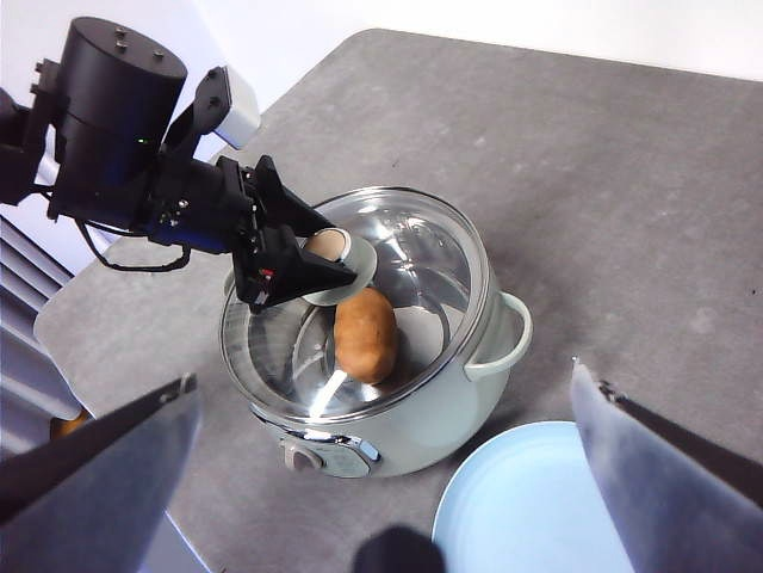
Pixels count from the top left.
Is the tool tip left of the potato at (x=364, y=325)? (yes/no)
no

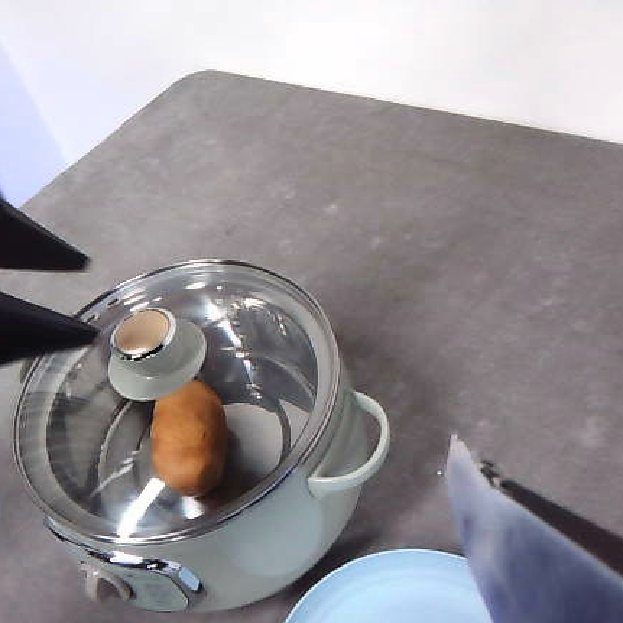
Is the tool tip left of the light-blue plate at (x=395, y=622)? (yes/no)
yes

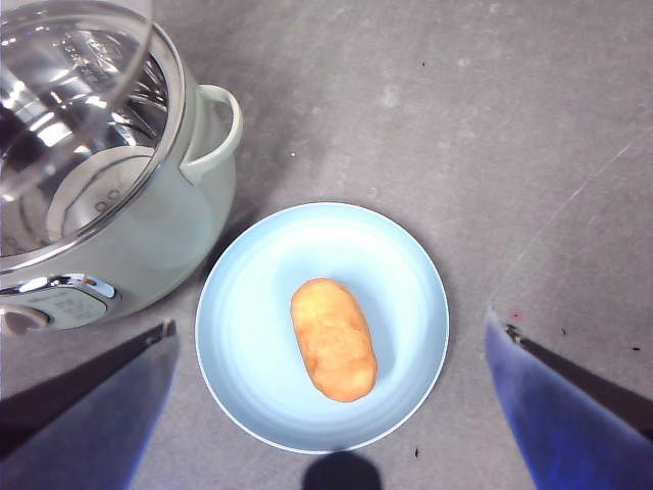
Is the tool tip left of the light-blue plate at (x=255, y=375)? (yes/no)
no

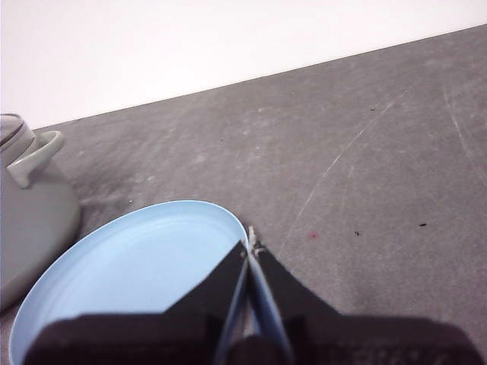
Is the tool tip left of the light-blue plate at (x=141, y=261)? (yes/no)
no

